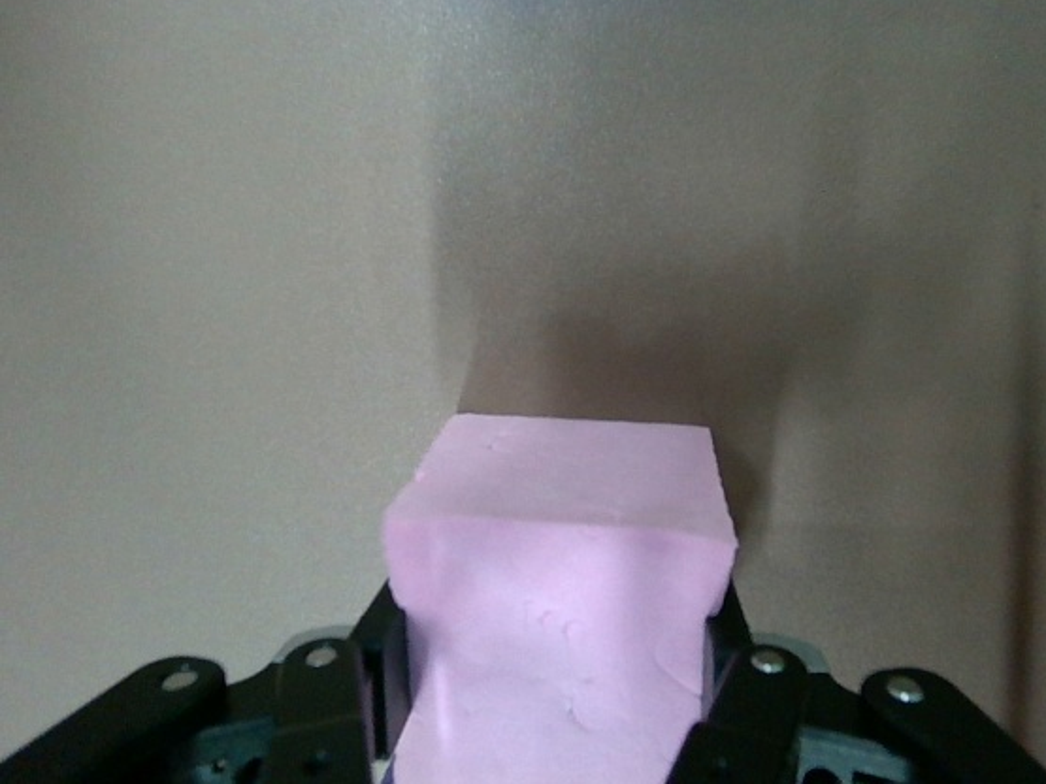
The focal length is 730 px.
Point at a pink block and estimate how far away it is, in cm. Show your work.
Position in the image: (568, 539)
Edges: (396, 599), (720, 599)
Apparent size = 720 − 396 = 324 px
Real size ≈ 5.8 cm
Distance = focal length × real size / apparent size = 730 × 5.8 / 324 = 13.1 cm
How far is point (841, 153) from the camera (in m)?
0.162
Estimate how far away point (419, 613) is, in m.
0.130
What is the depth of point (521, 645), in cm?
13.0
